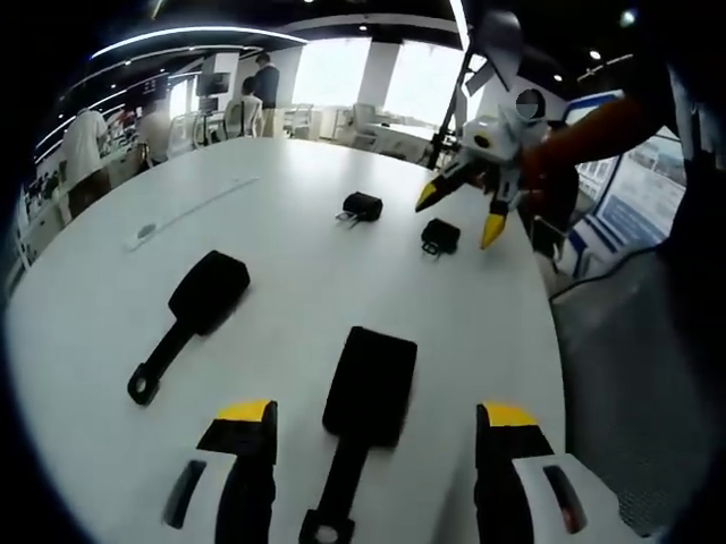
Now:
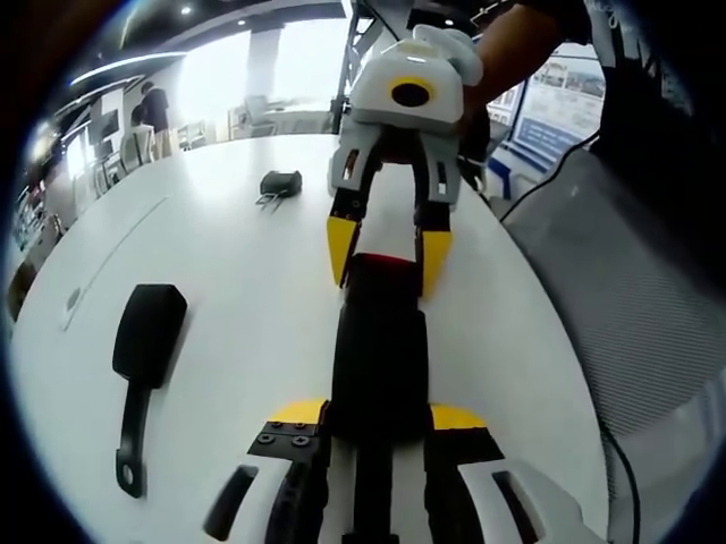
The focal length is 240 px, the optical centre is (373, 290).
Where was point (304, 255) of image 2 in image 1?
[363, 277]
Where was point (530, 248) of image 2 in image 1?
[567, 333]
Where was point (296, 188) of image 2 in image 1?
[375, 215]
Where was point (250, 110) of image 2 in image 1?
[357, 116]
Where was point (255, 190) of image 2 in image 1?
[339, 204]
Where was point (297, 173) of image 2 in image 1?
[380, 202]
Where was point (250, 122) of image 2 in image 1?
[355, 128]
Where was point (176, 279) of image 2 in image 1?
[247, 258]
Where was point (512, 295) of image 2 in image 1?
[529, 371]
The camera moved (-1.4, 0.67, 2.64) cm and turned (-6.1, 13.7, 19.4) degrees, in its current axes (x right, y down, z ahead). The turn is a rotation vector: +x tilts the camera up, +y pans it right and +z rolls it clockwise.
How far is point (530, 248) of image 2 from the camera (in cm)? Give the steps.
Same point in image 1: (567, 333)
Lens distortion: too large to triangulate
Estimated depth ≈ 26.0 cm
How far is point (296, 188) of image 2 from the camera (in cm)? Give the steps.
Same point in image 1: (375, 215)
Lens distortion: too large to triangulate
Estimated depth ≈ 28.8 cm
